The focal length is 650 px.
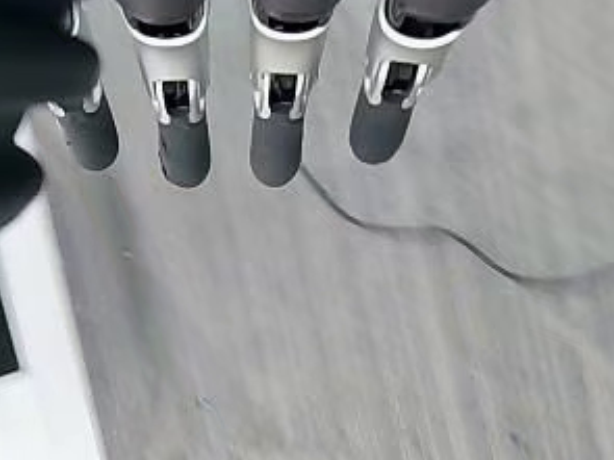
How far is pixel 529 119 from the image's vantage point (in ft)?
2.058

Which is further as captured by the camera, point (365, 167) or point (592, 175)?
point (365, 167)

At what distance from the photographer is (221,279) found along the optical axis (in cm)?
85.6

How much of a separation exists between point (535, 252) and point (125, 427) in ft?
2.304

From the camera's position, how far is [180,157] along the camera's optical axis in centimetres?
16.9

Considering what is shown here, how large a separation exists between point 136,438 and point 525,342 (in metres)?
0.638

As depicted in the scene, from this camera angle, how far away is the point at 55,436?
970 mm

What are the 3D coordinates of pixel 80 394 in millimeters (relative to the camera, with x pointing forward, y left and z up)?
(1014, 367, -270)

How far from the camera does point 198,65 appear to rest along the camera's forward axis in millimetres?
138

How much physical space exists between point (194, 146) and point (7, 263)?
90.4 centimetres

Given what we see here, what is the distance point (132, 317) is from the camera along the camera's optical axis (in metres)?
0.969

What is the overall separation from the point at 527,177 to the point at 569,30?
0.128m

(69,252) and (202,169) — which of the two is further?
(69,252)

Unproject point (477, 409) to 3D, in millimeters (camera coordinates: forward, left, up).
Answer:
(700, -174, -188)

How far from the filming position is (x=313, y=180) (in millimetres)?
758

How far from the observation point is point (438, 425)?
2.387ft

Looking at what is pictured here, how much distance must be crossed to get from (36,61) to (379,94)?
11.4 centimetres

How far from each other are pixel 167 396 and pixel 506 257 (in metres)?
0.546

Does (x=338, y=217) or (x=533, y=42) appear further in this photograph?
(x=338, y=217)

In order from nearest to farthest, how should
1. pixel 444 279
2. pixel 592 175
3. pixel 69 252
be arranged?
pixel 592 175, pixel 444 279, pixel 69 252

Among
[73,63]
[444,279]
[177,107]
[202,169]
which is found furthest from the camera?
[444,279]

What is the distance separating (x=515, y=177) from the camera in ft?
2.106

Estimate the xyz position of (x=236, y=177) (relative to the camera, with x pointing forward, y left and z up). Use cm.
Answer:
(81.7, 8.9, 6.2)
